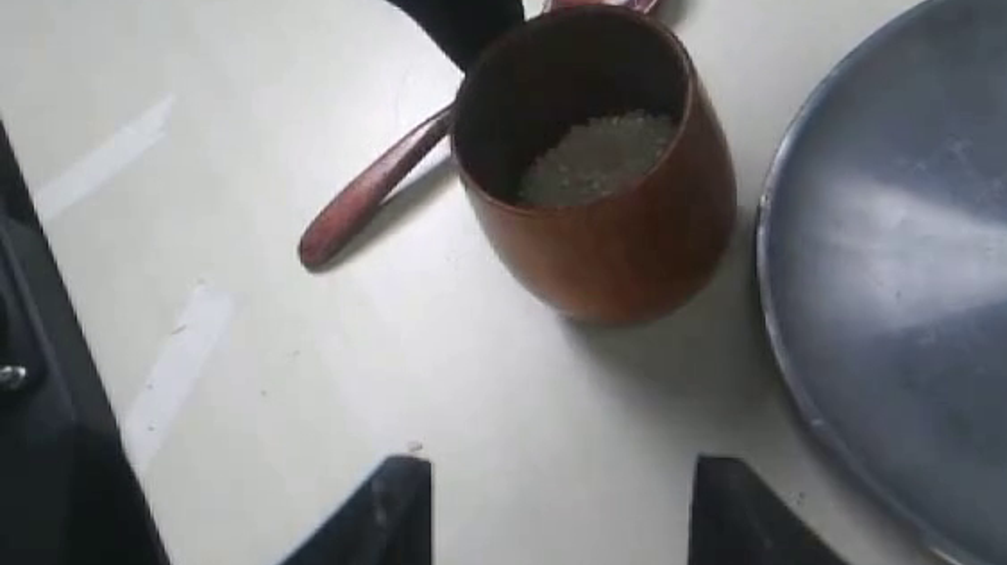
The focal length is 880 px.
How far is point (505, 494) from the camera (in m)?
0.27
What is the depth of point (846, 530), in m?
0.24
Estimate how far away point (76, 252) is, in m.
0.36
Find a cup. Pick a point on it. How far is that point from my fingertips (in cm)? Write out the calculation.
Where the fingertips would meet: pixel (565, 516), depth ≈ 12.0 cm
Cup: pixel (626, 256), depth ≈ 22.0 cm
Forward = object depth − fingertip depth = 22.0 − 12.0 = 10.0 cm
Right of the fingertips ≈ 1.5 cm
Down from the fingertips ≈ -3.8 cm
Distance = √(forward² + right² + down²) = √(10.0² + 1.5² + (-3.8)²) = 10.8 cm
